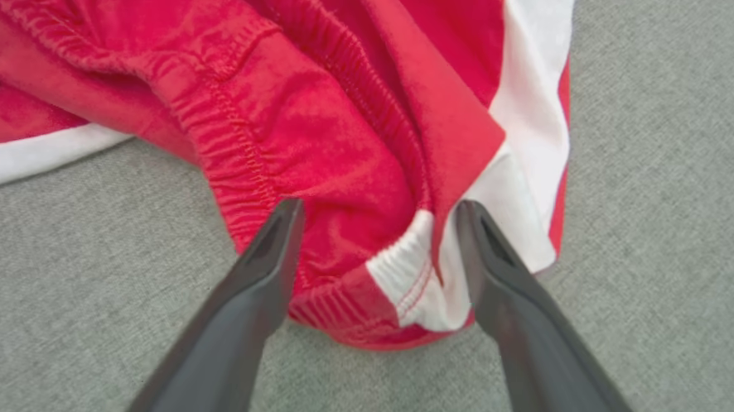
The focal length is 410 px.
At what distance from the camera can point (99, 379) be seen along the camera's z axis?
111 millimetres

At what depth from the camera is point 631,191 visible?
0.144 m

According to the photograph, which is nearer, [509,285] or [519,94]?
[509,285]

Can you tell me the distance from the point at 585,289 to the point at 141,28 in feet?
0.553

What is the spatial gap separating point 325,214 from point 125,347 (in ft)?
0.224

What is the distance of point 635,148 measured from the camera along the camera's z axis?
0.150 meters

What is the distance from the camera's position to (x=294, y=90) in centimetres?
13.1

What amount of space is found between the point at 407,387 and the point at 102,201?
0.112m

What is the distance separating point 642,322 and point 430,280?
0.259ft

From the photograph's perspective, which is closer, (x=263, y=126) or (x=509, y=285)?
(x=509, y=285)

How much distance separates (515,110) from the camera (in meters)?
0.130

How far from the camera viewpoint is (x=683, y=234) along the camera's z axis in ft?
0.462

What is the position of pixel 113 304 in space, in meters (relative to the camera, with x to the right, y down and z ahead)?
(-0.074, 0.029, 0.118)

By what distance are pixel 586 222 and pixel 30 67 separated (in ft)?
0.624

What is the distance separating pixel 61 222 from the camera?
127mm

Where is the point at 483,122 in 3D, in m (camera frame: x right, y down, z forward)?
(0.032, -0.023, 0.110)

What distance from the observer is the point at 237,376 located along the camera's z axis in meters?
0.071

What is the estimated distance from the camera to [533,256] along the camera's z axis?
4.36 inches

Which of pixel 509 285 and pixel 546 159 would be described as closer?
pixel 509 285

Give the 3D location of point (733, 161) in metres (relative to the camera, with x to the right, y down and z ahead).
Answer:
(0.145, -0.017, 0.154)
